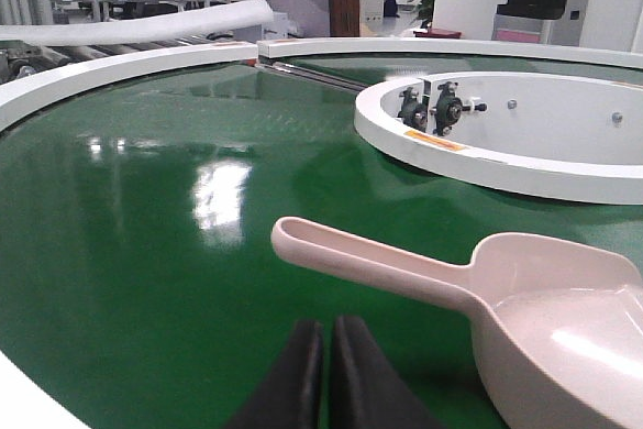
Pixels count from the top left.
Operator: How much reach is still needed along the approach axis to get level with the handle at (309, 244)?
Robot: 17 cm
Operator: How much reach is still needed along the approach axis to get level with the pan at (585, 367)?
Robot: 19 cm
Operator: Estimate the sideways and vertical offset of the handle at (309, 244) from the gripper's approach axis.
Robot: Left: 1 cm; down: 5 cm
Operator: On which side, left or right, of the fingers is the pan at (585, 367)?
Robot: Right
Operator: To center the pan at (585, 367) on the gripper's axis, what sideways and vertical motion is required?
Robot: Right: 17 cm; down: 15 cm
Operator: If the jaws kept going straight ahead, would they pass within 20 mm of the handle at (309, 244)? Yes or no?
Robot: No
